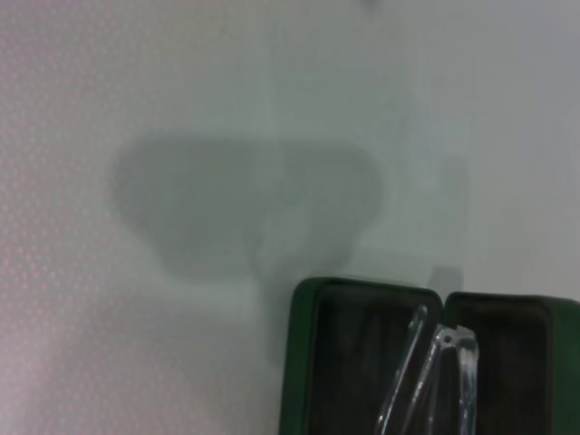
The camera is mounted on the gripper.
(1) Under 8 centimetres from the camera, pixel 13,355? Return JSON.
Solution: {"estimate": false}
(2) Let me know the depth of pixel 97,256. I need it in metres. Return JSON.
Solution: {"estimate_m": 0.173}
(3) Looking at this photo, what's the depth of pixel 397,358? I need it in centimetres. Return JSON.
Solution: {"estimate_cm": 21.1}
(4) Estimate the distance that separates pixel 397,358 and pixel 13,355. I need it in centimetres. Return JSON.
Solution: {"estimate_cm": 13.2}
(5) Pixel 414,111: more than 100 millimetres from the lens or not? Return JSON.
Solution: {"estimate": true}
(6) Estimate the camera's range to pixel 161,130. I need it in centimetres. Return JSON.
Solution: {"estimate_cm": 18.7}
